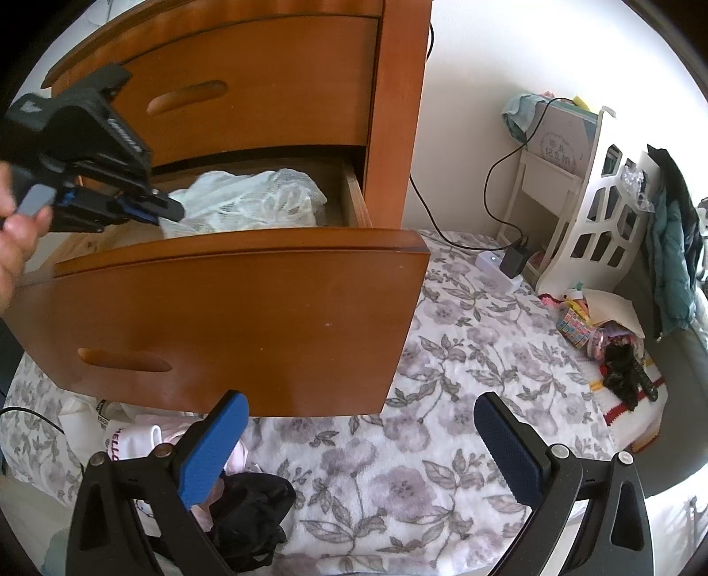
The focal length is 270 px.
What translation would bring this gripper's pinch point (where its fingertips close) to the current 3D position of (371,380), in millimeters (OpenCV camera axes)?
(7, 5, 31)

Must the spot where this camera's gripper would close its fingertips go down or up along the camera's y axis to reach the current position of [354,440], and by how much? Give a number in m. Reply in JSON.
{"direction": "down", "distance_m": 0.114}

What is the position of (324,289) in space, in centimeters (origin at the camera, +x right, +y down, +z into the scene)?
(-1.4, -0.9, 10.9)

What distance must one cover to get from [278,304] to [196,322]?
0.145 ft

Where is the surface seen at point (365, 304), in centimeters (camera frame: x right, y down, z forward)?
(0.3, -0.3, 11.7)

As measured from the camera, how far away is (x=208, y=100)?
0.569 ft

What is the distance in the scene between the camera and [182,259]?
9.0 cm

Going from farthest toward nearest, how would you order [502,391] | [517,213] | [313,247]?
[517,213]
[502,391]
[313,247]

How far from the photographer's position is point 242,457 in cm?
25.0

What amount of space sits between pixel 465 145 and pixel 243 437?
72.5cm

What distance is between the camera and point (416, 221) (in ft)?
2.200

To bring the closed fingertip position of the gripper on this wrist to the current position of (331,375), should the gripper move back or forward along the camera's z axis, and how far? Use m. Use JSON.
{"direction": "forward", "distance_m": 0.023}

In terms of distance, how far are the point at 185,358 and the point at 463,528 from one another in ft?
1.038

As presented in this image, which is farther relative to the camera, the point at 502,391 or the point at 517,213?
the point at 517,213

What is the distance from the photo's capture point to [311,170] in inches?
13.34

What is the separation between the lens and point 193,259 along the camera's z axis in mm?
91

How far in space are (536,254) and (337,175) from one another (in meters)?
0.656

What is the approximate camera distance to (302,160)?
1.082 feet

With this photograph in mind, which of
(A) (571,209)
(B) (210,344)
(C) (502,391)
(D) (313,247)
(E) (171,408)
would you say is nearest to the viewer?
(D) (313,247)

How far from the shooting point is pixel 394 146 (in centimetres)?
23.2

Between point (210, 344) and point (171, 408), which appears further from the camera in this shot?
point (171, 408)

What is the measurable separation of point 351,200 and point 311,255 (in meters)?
0.148

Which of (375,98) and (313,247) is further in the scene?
(375,98)

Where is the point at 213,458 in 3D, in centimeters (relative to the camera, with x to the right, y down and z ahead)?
(-4.9, 4.9, 7.2)

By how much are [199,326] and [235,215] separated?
110mm

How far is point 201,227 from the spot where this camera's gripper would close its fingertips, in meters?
0.162

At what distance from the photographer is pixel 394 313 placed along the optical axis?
0.122 metres
